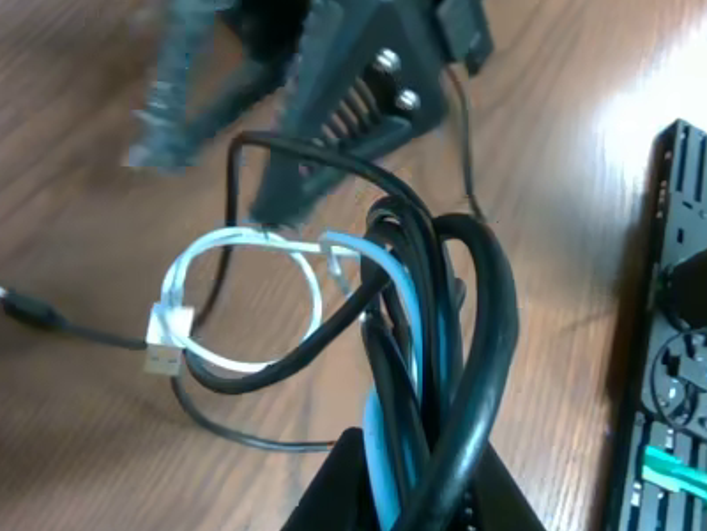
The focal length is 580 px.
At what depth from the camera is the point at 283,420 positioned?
33.9 cm

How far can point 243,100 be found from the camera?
0.231 m

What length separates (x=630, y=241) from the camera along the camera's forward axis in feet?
1.513

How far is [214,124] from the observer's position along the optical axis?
0.225 meters

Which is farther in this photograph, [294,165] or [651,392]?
[651,392]

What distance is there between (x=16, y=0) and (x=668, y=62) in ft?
1.944

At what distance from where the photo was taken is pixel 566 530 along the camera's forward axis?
34.9 centimetres

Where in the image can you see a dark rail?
[695,381]

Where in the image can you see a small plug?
(165, 346)

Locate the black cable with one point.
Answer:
[485, 323]

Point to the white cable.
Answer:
(258, 238)

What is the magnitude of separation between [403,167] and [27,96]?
25.1 centimetres

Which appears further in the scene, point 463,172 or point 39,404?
point 463,172

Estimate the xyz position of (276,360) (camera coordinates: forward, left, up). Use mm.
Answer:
(351, 45, -56)

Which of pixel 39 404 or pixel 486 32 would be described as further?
pixel 39 404

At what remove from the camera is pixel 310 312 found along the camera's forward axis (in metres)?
0.370

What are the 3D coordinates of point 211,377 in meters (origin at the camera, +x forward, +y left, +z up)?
(0.331, 0.078, -0.062)

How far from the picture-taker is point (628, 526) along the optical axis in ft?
1.127

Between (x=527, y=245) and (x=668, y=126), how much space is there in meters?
0.229

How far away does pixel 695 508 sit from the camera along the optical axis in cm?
36.1

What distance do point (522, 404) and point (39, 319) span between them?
29.4cm
